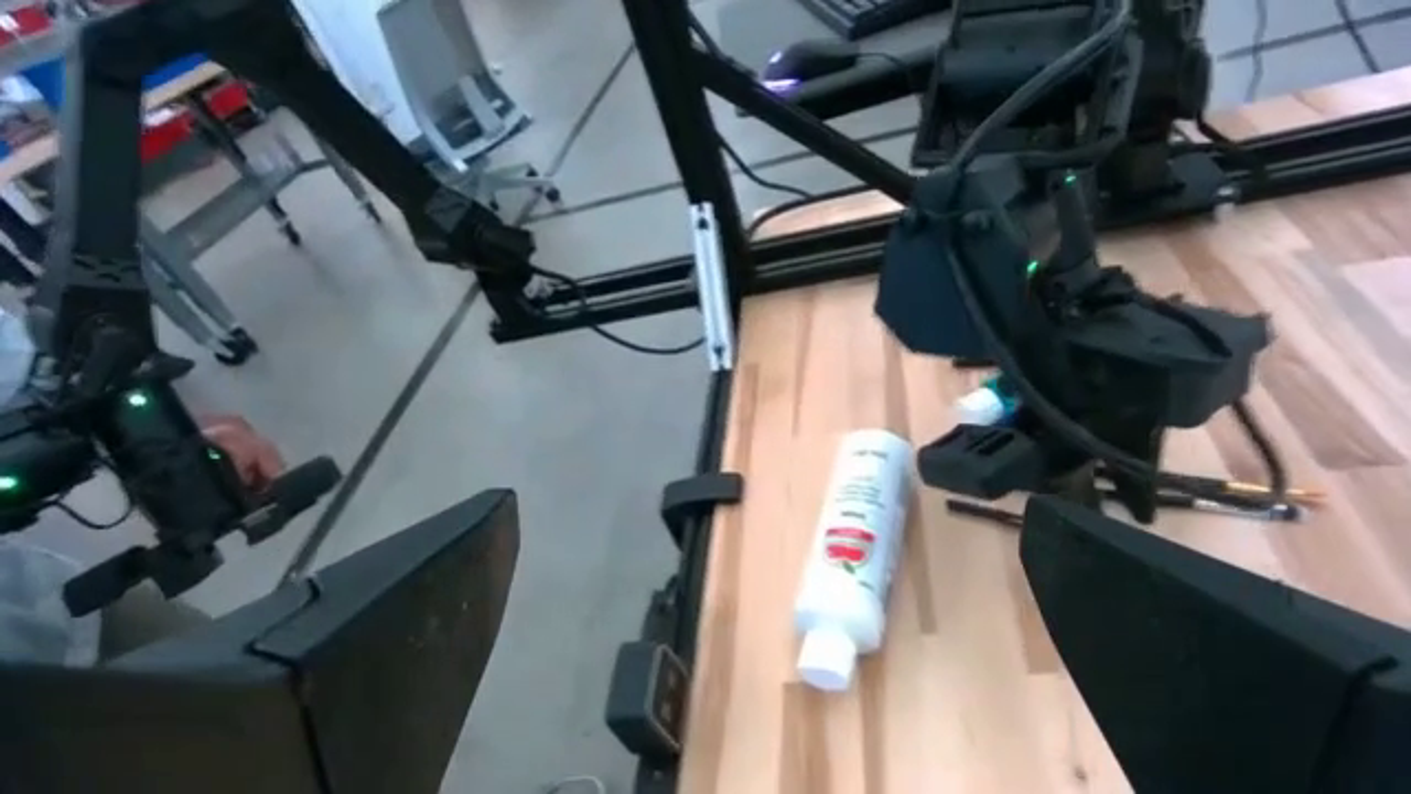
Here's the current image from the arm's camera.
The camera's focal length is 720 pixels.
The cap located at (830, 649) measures 3.0 centimeters across.
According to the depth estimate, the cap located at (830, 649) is 37.1 centimeters from the camera.
